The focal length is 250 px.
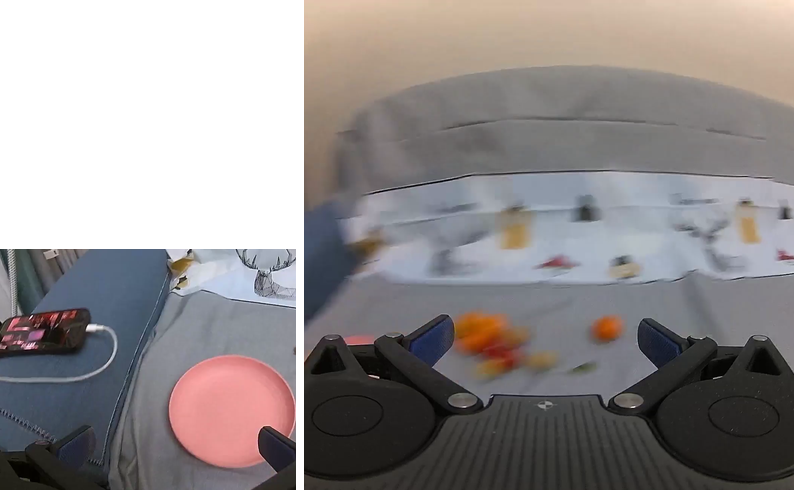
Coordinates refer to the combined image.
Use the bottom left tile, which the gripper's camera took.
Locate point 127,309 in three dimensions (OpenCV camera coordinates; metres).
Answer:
(-0.036, -0.103, 0.426)

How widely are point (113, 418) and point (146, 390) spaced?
0.075 meters

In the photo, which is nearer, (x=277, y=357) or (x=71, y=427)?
(x=71, y=427)

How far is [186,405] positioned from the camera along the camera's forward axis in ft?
1.293

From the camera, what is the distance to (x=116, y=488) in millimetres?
327

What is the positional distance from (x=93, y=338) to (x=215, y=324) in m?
0.273

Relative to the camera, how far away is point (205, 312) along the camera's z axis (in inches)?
20.76

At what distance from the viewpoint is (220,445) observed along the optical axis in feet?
1.138

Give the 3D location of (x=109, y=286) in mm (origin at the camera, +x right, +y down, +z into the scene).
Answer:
(-71, -146, 424)

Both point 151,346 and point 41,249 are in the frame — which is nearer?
point 151,346

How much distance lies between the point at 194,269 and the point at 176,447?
1.596ft

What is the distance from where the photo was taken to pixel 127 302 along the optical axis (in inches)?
16.86

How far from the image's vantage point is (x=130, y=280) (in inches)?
17.91

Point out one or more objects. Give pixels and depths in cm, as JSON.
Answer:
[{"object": "blue blanket", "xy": [104, 303], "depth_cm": 39.7}, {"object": "pink plate", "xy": [219, 398], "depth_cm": 39.6}, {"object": "phone", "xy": [42, 333], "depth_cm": 32.9}]

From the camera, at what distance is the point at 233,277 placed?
0.590m

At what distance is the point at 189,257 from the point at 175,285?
0.088m

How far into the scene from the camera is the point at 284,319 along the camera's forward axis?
48.1 centimetres

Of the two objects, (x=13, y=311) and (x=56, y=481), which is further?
(x=13, y=311)
